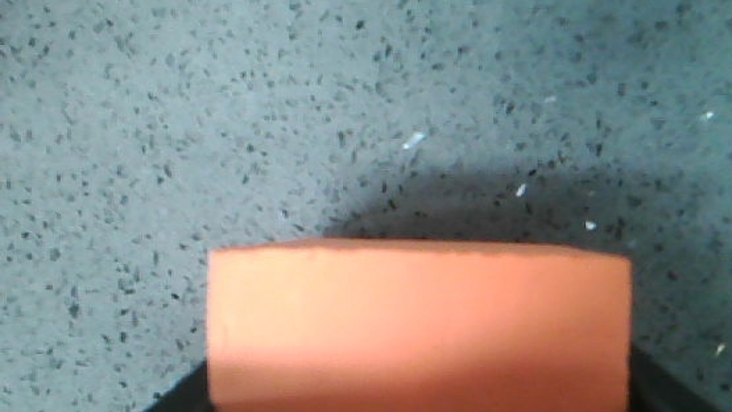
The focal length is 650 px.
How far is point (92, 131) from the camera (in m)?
0.17
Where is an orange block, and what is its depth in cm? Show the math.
Position in the image: (409, 383)
Endpoints: (210, 382), (627, 382)
Size in the image = 627 - 210 = 417 px
Real size ≈ 5.7 cm
Depth = focal length * real size / size in the image = 650 * 5.7 / 417 = 8.9 cm
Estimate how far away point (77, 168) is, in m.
0.17
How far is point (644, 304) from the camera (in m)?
0.15
